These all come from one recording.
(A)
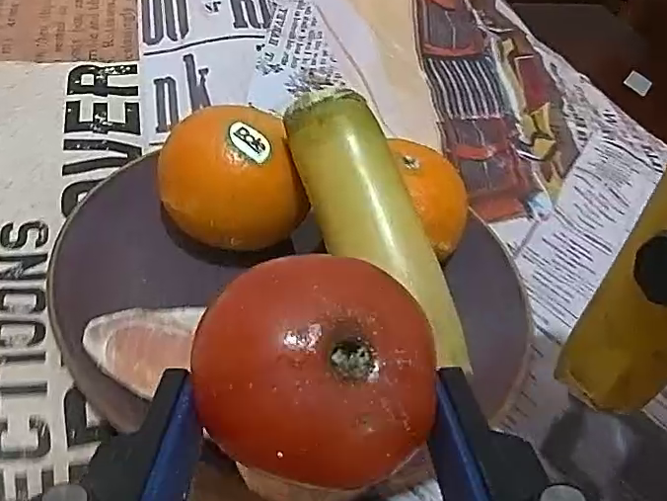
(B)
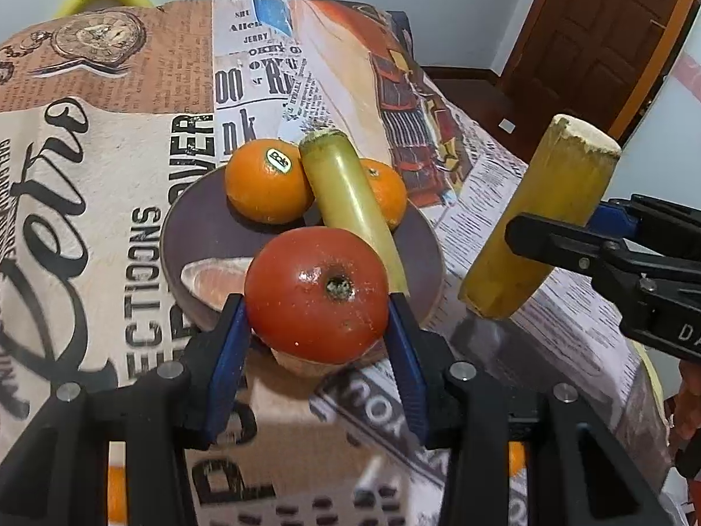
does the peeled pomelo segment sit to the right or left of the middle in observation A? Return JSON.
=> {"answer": "left"}
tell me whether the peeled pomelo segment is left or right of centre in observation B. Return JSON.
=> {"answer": "left"}
